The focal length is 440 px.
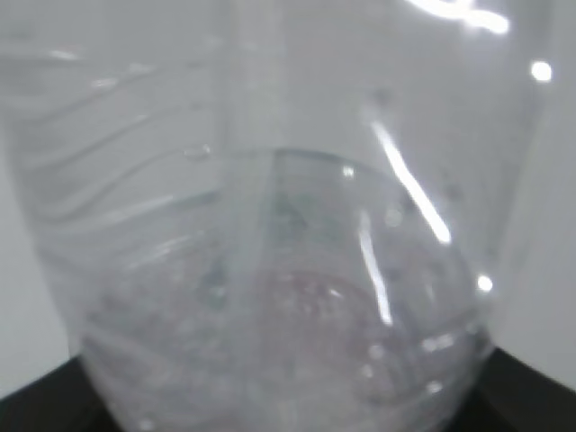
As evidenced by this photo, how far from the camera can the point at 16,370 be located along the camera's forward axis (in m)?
0.175
